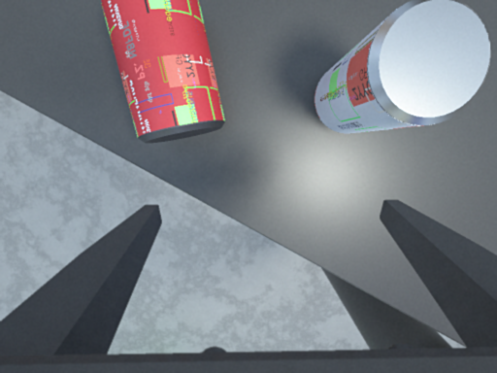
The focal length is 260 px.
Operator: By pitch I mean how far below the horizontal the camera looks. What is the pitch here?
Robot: 81°
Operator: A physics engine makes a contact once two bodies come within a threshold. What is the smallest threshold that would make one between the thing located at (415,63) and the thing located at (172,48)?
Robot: 0.087 metres
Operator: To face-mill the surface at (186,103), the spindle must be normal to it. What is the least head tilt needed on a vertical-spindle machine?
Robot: 24°
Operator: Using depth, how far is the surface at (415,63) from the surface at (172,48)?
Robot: 0.152 metres
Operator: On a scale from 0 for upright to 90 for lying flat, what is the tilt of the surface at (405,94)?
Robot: 90°
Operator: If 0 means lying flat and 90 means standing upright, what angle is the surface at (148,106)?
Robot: 20°
